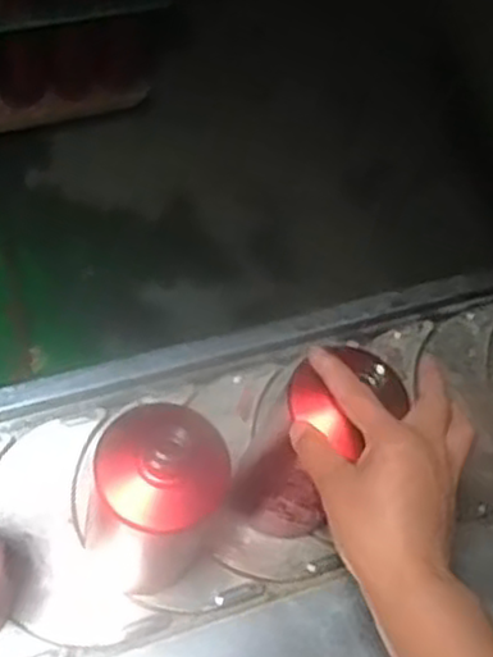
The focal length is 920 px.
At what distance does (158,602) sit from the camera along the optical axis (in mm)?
674

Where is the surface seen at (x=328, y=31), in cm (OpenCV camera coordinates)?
(14.1, -51.3, 158.1)

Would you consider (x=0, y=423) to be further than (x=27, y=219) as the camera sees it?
No

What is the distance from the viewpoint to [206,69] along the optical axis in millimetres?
1607

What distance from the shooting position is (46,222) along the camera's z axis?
161.6 centimetres

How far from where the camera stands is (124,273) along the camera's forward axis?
155.8 cm

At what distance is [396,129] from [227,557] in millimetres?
1068

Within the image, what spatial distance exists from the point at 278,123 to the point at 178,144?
18.2 centimetres

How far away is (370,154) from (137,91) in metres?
0.425

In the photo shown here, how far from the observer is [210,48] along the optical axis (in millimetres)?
1596

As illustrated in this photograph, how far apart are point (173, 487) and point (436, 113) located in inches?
46.43

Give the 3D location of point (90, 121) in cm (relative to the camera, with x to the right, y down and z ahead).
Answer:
(-27.6, -36.7, 161.1)

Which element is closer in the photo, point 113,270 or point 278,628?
point 278,628

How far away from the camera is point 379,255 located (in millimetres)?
1638

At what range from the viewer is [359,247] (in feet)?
5.127

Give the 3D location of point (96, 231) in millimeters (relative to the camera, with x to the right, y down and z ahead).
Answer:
(-268, -175, 1631)

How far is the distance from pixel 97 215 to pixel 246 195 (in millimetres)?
272

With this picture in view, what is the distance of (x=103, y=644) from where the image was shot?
0.653 metres

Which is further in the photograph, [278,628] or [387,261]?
[387,261]

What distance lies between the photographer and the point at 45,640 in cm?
65.1

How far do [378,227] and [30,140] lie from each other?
63.1 cm
